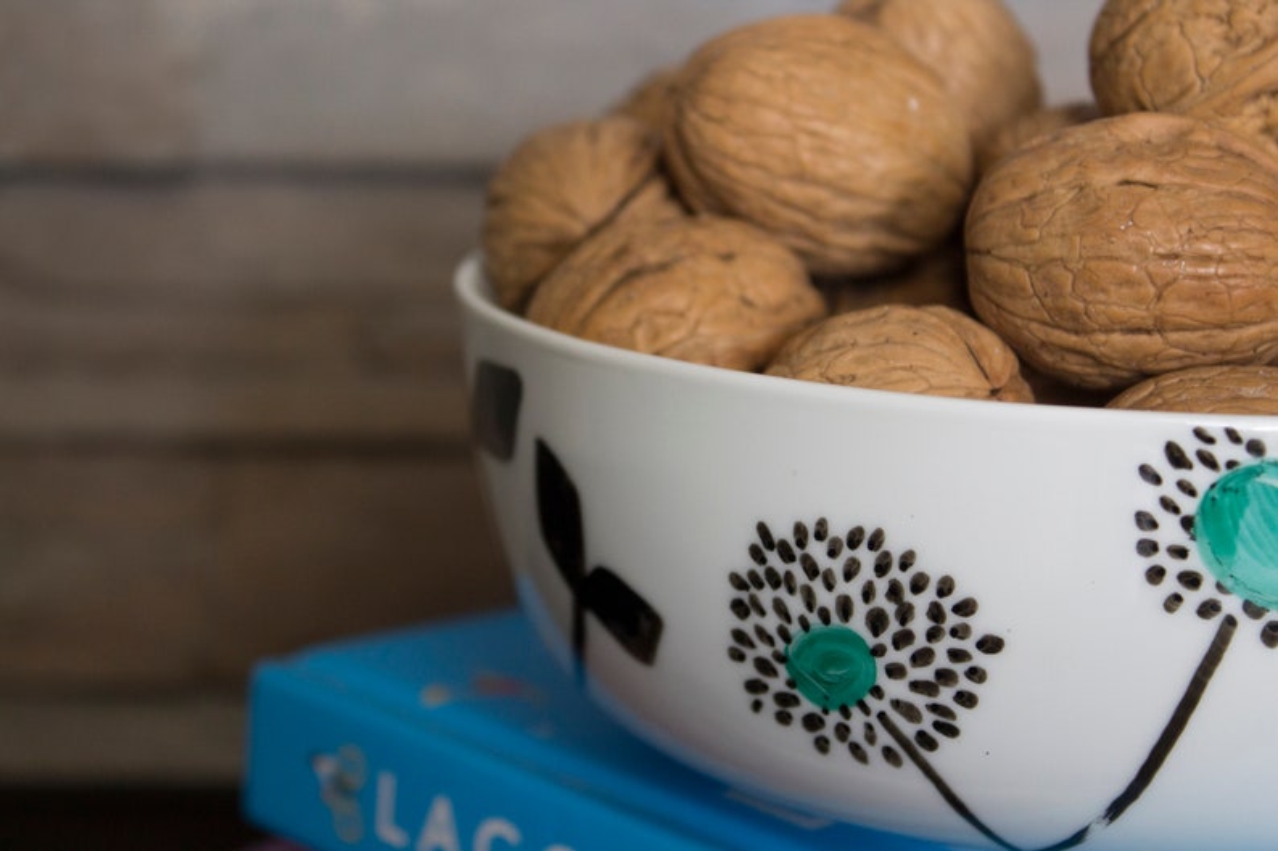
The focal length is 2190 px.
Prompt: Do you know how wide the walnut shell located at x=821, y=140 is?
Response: 1.2 in

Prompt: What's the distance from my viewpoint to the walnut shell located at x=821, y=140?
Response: 11.2 in

